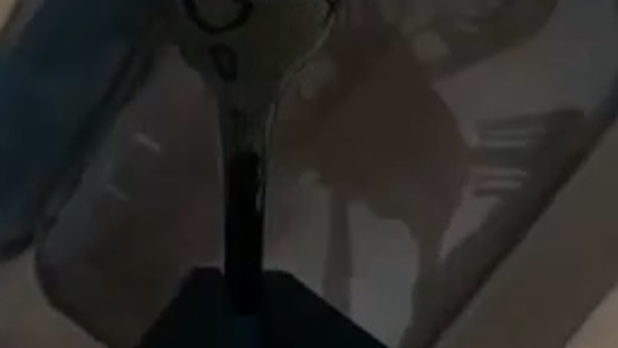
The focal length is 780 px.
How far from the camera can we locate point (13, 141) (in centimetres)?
22.1

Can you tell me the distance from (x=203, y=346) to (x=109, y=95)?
167 millimetres

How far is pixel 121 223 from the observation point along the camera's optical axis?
24.0cm

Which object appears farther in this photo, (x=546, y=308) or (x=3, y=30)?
(x=546, y=308)

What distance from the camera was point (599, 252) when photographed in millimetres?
231

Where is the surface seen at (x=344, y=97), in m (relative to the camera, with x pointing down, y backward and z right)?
(-0.022, -0.230, 0.009)

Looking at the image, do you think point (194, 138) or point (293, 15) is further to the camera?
point (194, 138)

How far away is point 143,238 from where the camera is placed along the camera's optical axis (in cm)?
24.0

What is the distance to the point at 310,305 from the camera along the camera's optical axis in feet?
0.31

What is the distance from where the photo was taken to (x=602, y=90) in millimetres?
224

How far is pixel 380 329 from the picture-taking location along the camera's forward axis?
24.0 centimetres

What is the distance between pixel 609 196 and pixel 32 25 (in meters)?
0.17

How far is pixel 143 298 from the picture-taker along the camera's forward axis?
244 mm

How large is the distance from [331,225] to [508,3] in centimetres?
7.8

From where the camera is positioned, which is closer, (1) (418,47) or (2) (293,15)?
(2) (293,15)

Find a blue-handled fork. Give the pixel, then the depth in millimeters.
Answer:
(247, 25), 101 millimeters

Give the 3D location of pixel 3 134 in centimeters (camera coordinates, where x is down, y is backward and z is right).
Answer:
(-1.2, -21.7, -8.9)

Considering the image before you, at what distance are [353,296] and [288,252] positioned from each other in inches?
0.91
